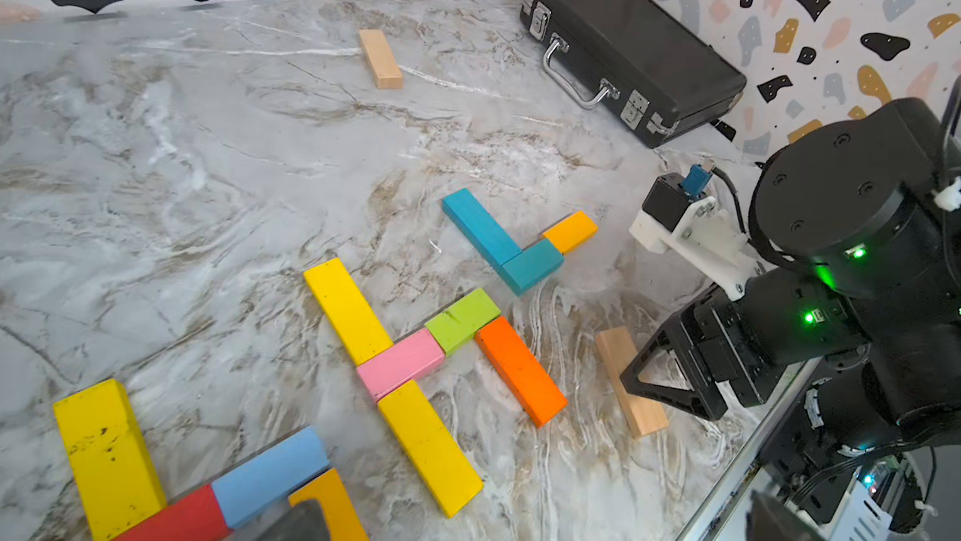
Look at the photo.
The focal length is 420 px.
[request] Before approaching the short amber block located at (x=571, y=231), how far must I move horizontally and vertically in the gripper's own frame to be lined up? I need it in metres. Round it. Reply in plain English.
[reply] The alignment correction needed for the short amber block located at (x=571, y=231) in the gripper frame is 0.04 metres right and 0.07 metres down.
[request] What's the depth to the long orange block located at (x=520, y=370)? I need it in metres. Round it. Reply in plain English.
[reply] The estimated depth of the long orange block located at (x=520, y=370) from the camera is 0.35 metres.
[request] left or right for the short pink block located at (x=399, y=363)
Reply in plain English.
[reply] To grasp the short pink block located at (x=399, y=363), the jaws have to slide left.
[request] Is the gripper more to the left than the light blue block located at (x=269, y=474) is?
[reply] No.
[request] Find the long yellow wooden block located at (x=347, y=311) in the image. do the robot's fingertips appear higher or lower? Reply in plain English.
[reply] In the image, the robot's fingertips appear lower than the long yellow wooden block located at (x=347, y=311).
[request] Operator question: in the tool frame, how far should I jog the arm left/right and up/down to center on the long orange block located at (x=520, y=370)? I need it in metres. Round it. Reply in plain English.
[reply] To center the long orange block located at (x=520, y=370) on the tool axis, the gripper moves 0.01 metres left and 0.13 metres down.
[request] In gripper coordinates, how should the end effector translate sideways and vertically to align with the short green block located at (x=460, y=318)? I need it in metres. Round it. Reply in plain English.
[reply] The in-plane displacement from the gripper axis to the short green block located at (x=460, y=318) amounts to 0.06 metres left and 0.10 metres down.
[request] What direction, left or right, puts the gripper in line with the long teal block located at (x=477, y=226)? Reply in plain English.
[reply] The long teal block located at (x=477, y=226) is positioned to the gripper's left.
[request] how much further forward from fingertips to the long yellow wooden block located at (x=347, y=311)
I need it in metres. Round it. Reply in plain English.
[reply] Moving straight along its axis, the tool tip reaches the level of the long yellow wooden block located at (x=347, y=311) after 0.22 metres.
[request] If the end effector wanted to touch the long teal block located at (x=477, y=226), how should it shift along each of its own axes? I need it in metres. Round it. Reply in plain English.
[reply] In the end effector's own frame, reaching the long teal block located at (x=477, y=226) takes a move of 0.06 metres left, 0.06 metres down and 0.32 metres forward.
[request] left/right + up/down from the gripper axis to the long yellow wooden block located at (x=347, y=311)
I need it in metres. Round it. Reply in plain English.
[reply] The sideways and vertical offset from the gripper's axis to the long yellow wooden block located at (x=347, y=311) is 0.15 metres left and 0.08 metres down.
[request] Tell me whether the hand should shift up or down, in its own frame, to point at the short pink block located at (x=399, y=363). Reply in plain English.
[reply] In the gripper's frame, pointing straight at the short pink block located at (x=399, y=363) requires the gripper to move down.
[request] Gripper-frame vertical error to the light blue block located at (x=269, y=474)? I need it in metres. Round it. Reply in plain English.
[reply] For the arm to point straight at the light blue block located at (x=269, y=474), its up/down shift in the gripper's frame is 0.13 metres down.
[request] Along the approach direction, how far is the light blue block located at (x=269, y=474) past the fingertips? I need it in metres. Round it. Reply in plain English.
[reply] In the pointing direction, the distance still to close between the jaws and the light blue block located at (x=269, y=474) is 0.12 metres.
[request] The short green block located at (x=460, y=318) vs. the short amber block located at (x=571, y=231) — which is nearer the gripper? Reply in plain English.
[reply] Comparing distances from the fingertips to the short green block located at (x=460, y=318) and to the short amber block located at (x=571, y=231), the shorter one belongs to the short green block.
